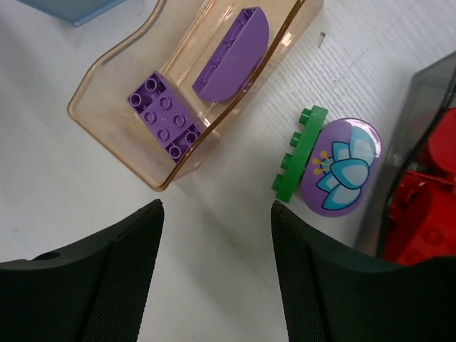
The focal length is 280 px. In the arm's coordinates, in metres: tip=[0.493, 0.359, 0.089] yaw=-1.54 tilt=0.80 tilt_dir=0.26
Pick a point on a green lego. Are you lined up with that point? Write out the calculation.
Green lego: pixel (293, 164)
Going straight down, the gripper lands at: (241, 185)
Gap right in the image ~ 0.040 m
Gap up in the image ~ 0.020 m
Image right, in the arm's axes = (cos(yaw), sin(yaw)) = (cos(-1.54), sin(-1.54)) = (0.031, -1.000)
Image up, in the arm's axes = (-sin(yaw), cos(yaw)) = (1.000, 0.031)
Move = gap right * image right + gap up * image up = 0.040 * (0.031, -1.000) + 0.020 * (1.000, 0.031) = (0.021, -0.039) m
New position = tip + move = (0.493, 0.359) + (0.021, -0.039) = (0.514, 0.320) m
Length of the move = sqrt(0.021**2 + (-0.039)**2) = 0.044 m
Lined up (within 0.02 m)? 0.044 >= 0.02, so no
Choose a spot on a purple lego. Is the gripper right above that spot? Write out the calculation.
Purple lego: pixel (241, 50)
Going straight down, the gripper lands at: (241, 185)
Gap right in the image ~ 0.006 m
Gap up in the image ~ 0.090 m
Image right, in the arm's axes = (cos(yaw), sin(yaw)) = (cos(-1.54), sin(-1.54)) = (0.031, -1.000)
Image up, in the arm's axes = (-sin(yaw), cos(yaw)) = (1.000, 0.031)
Move = gap right * image right + gap up * image up = 0.006 * (0.031, -1.000) + 0.090 * (1.000, 0.031) = (0.090, -0.003) m
New position = tip + move = (0.493, 0.359) + (0.090, -0.003) = (0.583, 0.356) m
Length of the move = sqrt(0.090**2 + (-0.003)**2) = 0.090 m
Lined up (within 0.02 m)? 0.090 >= 0.02, so no
